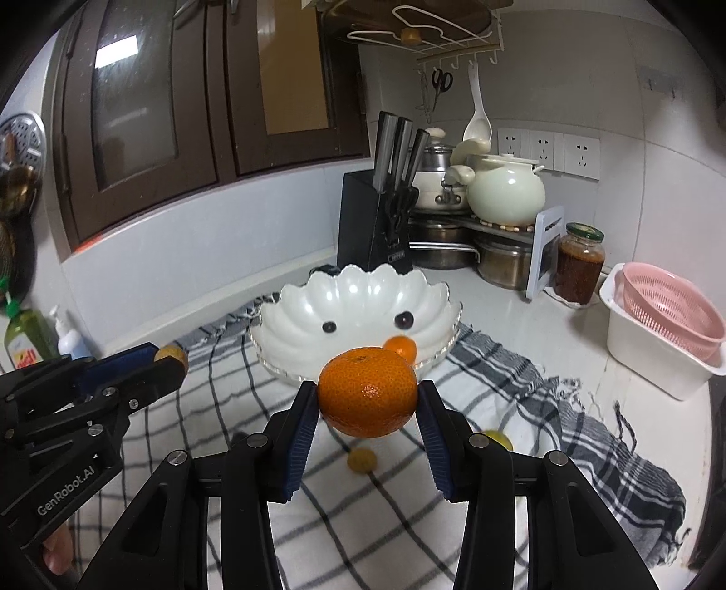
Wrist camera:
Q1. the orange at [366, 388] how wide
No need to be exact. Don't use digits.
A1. Forty-two millimetres

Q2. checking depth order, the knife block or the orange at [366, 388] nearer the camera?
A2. The orange

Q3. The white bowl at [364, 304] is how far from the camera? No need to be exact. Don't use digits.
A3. Four hundred seventy-two millimetres

